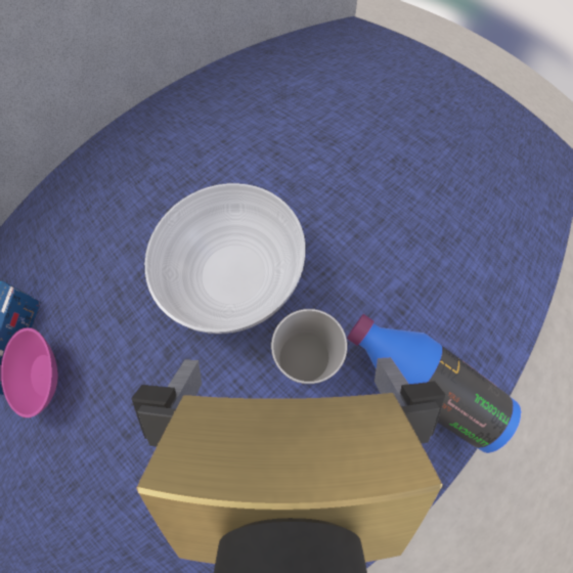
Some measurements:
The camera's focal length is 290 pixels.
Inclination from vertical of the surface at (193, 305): 46 deg
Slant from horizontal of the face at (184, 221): 66 deg
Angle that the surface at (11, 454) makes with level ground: 0 deg
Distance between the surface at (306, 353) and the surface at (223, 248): 0.16 m
